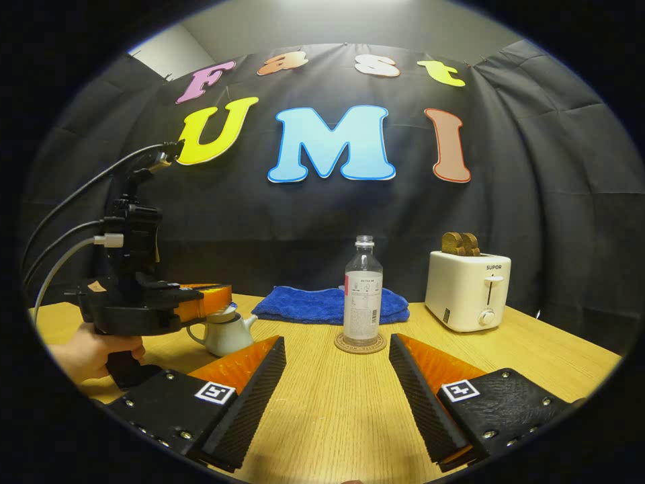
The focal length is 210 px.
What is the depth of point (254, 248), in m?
0.54
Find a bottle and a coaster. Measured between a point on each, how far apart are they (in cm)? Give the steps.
Bottle: pixel (363, 281), depth ≈ 29.0 cm
Coaster: pixel (359, 350), depth ≈ 28.8 cm
Gap in the image plane ≈ 12.5 cm
Depth gap = 29.0 - 28.8 = 0.2 cm
Distance = √(gap in the image plane² + depth gap²) = √(12.5² + 0.2²) = 12.5 cm
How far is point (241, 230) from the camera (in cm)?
54.1
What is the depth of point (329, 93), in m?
0.52
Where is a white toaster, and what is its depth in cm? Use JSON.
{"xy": [467, 277], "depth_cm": 30.6}
